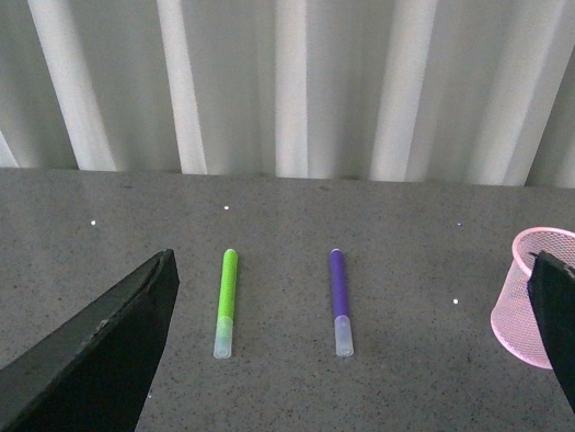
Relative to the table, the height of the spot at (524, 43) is 8.5 in.
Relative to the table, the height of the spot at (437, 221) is 0.0 in.
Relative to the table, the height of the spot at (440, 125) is 3.5 in.
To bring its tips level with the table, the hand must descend 10.9 in.
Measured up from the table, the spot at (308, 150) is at 2.1 in.
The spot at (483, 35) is 8.6 in above the table.
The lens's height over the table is 13.7 in.
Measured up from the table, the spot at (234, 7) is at 9.5 in.
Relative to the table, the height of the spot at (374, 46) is 7.8 in.
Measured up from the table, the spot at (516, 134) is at 3.6 in.
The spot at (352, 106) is 4.3 in above the table.
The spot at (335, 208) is 0.0 in above the table.
